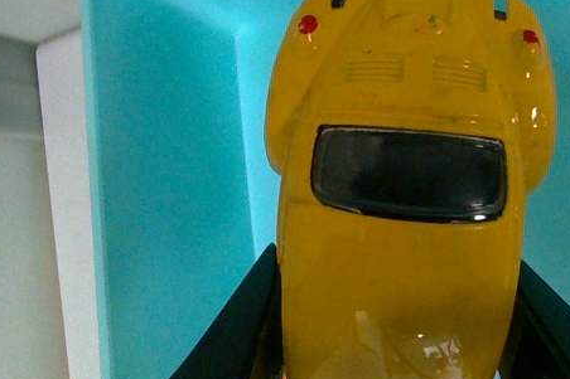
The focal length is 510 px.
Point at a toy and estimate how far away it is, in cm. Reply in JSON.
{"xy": [404, 209], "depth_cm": 7.0}
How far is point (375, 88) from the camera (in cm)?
7.2
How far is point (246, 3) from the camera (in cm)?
26.4
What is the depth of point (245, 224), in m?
0.279
